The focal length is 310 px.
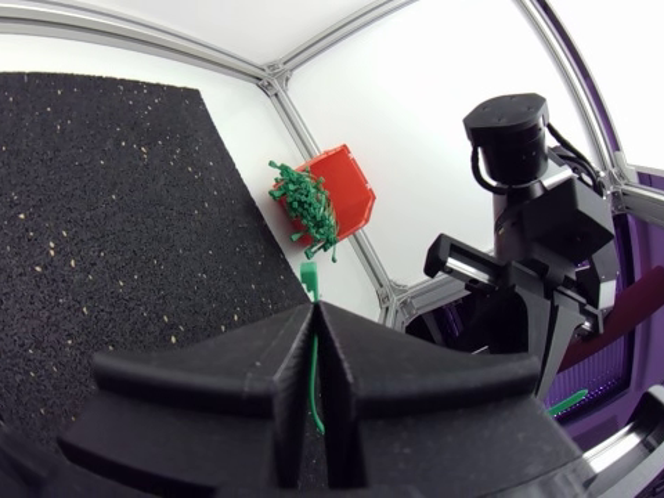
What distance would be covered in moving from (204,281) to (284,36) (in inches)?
24.36

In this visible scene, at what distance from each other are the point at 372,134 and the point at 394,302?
441 millimetres

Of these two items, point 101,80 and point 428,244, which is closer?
point 101,80

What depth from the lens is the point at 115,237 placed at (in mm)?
227

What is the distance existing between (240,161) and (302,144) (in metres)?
0.322

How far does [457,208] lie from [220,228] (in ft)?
2.006

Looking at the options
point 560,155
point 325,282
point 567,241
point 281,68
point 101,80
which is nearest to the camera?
point 567,241

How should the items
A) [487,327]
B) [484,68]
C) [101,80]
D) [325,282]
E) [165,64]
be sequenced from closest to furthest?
[487,327] < [101,80] < [165,64] < [325,282] < [484,68]

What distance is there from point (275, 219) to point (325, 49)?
52.1 centimetres

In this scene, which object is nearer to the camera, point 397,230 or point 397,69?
point 397,69

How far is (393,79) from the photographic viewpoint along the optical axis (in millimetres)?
698

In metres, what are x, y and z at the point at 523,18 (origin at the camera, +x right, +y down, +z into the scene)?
(0.524, -0.591, 0.544)

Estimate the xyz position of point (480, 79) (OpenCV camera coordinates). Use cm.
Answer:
(38.1, -41.5, 64.0)

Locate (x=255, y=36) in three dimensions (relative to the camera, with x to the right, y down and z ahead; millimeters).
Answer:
(-165, -466, 561)

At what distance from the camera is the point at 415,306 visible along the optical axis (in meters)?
0.834

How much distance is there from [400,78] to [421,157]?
209 mm

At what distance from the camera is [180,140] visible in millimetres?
356

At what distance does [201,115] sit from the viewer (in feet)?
1.365

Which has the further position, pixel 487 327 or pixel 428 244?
pixel 428 244

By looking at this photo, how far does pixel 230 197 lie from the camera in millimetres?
412

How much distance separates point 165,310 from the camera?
0.822 feet

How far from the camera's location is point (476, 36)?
1.978 ft

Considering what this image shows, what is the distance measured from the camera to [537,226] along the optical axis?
17.0 centimetres
